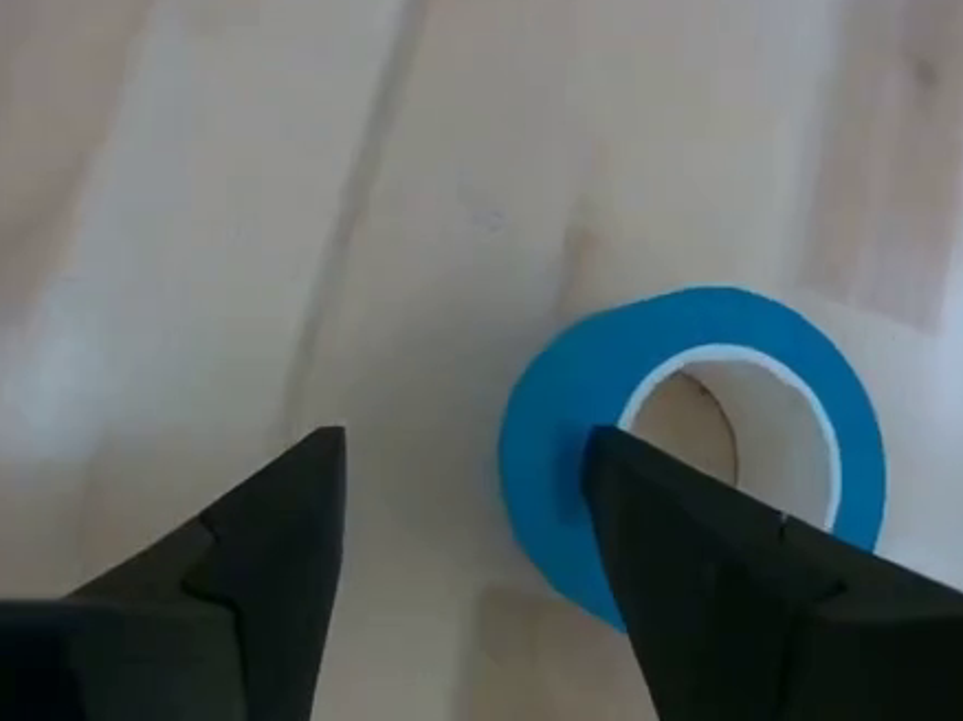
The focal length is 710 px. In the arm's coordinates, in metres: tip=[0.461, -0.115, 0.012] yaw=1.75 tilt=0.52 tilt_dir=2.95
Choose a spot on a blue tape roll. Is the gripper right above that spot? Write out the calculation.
Blue tape roll: pixel (570, 394)
Going straight down, the gripper lands at: (441, 453)
Offset right in the picture: about 0.017 m
Offset up in the picture: about 0.010 m
Picture right, in the arm's axes = (cos(yaw), sin(yaw)) = (cos(1.75), sin(1.75)) = (-0.178, 0.984)
Picture up, in the arm's axes = (-sin(yaw), cos(yaw)) = (-0.984, -0.178)
Move = offset right * picture right + offset up * picture up = 0.017 * (-0.178, 0.984) + 0.010 * (-0.984, -0.178) = (-0.013, 0.015) m
Goal = tip + move = (0.461, -0.115) + (-0.013, 0.015) = (0.448, -0.100) m
Distance to move = sqrt((-0.013)^2 + 0.015^2) = 0.01985 m
Lined up (within 0.02 m)? 0.01985 < 0.02, so yes
